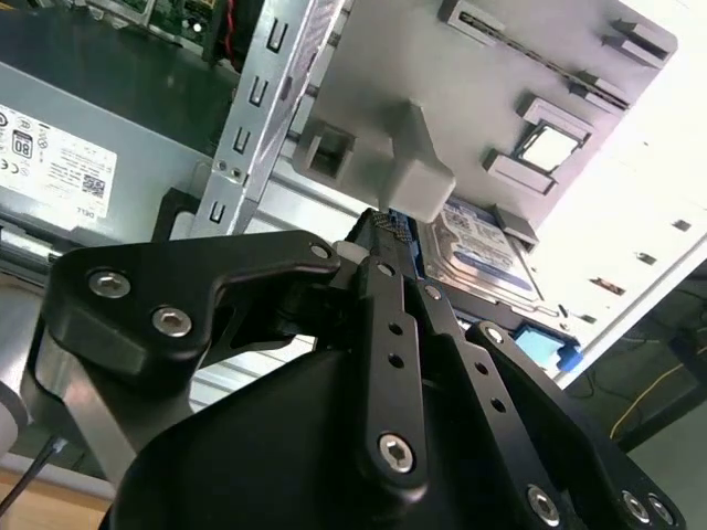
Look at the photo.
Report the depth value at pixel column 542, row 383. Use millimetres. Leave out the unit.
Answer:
104
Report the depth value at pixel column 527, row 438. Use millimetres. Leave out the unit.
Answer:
77
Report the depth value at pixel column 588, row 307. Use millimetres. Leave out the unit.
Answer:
437
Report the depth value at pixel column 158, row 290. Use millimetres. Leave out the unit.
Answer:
76
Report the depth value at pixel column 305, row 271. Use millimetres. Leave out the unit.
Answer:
104
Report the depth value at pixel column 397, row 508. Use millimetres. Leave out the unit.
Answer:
59
